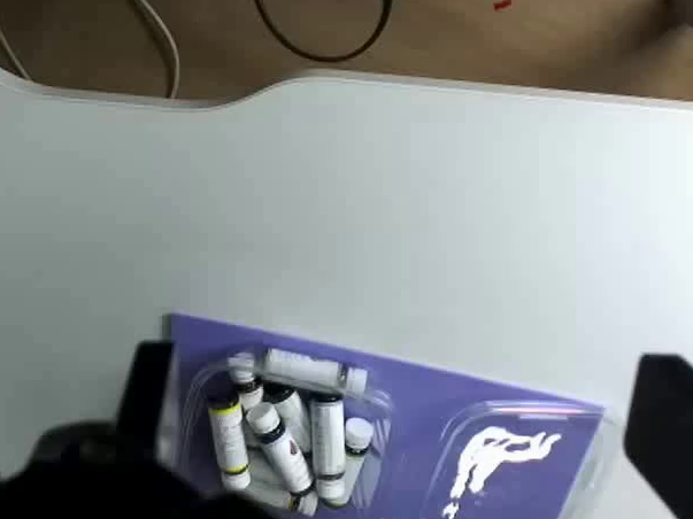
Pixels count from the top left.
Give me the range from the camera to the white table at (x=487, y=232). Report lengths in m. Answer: 0.584 m
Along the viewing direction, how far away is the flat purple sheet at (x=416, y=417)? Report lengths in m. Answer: 0.652 m
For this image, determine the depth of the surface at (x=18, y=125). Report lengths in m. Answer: 0.565 m
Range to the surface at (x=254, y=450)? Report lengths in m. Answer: 0.647 m
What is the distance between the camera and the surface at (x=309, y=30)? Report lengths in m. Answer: 1.447 m
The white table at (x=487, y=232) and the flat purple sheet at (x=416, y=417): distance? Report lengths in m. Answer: 0.160 m
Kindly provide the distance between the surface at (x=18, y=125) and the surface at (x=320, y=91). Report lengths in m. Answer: 0.210 m
